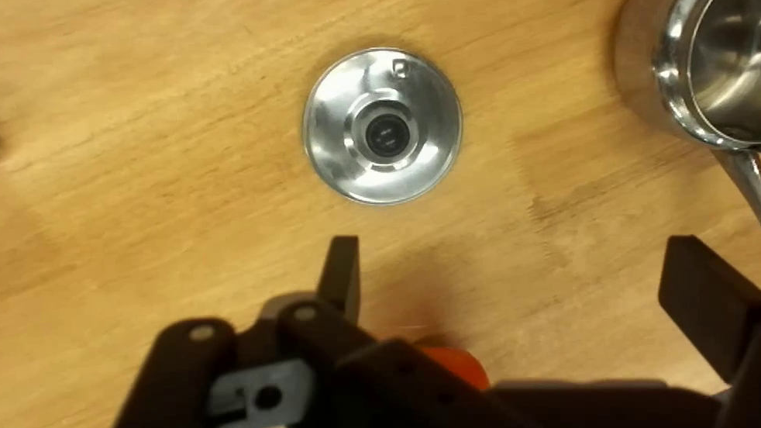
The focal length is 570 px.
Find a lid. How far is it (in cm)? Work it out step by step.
Location: (335, 129)
Endpoints: (302, 126), (463, 126)
Span in the image = 463 - 302 = 161 px
Real span ≈ 9.6 cm
Depth = focal length · real span / span in the image = 570 · 9.6 / 161 = 34.0 cm
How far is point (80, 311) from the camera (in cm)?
36.1
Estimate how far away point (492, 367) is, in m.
0.421
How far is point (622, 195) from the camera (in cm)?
38.8
